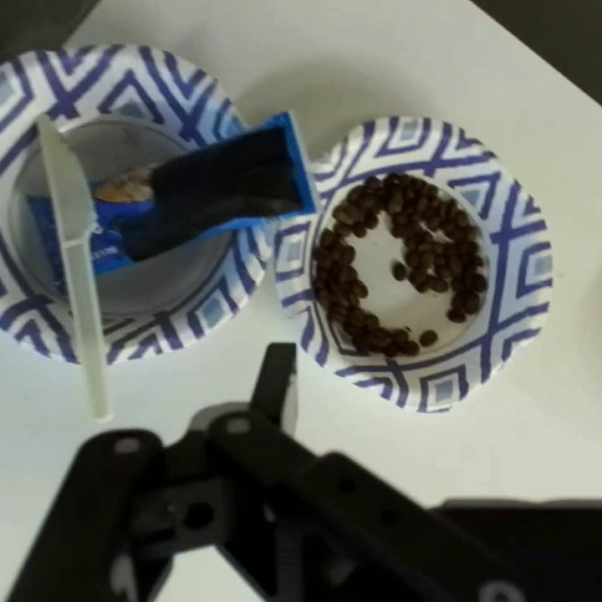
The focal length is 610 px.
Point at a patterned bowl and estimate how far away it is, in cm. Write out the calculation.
Position in the image: (420, 147)
Opposite edges: (317, 162), (501, 365)
Size in the image = sqrt((501 - 317)^2 + (365 - 162)^2) = 274 px
Physical size: about 14.0 cm
Depth = focal length * physical size / size in the image = 610 * 14.0 / 274 = 31.2 cm
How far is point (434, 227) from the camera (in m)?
0.344
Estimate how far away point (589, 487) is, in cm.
36.5
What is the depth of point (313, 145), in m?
0.337
